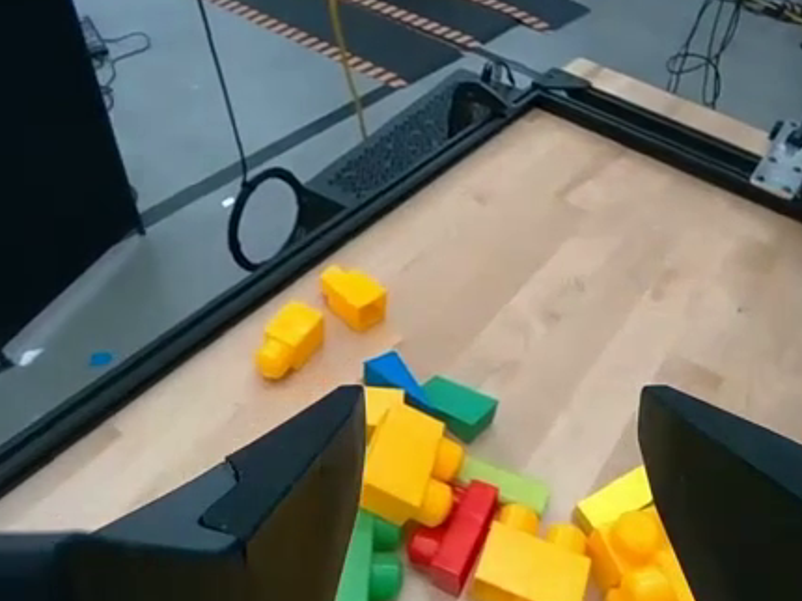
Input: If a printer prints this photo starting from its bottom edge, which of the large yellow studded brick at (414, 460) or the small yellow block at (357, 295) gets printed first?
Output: The large yellow studded brick.
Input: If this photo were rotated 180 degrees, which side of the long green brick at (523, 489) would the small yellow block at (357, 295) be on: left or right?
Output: Right.
